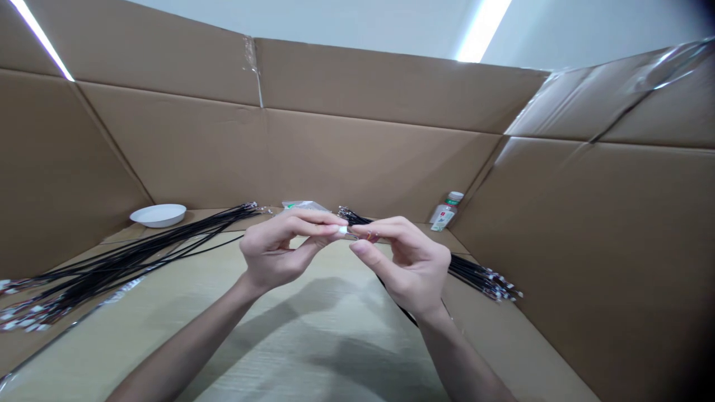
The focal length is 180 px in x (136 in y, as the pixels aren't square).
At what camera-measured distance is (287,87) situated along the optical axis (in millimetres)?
495

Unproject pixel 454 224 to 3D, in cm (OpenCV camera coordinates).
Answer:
(37.0, 12.4, 71.2)

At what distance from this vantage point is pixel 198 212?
578 millimetres

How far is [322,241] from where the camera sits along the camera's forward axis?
6.21 inches

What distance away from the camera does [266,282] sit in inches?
6.20

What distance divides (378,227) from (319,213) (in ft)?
0.183

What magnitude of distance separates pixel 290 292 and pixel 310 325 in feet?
0.290

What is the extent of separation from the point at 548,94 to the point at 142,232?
1.157m

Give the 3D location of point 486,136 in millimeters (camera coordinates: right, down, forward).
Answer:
(382, -255, 572)

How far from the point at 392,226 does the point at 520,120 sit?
0.635m

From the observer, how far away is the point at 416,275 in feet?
0.502

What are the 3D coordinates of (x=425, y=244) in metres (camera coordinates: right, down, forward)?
(0.058, 0.050, 0.156)

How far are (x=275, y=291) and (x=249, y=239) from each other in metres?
0.330

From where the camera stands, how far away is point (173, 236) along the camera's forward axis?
444mm

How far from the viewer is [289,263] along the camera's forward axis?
0.148 m

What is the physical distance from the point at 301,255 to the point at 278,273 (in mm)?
29

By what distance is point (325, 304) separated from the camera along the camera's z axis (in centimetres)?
34.7

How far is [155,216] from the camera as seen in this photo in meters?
0.443
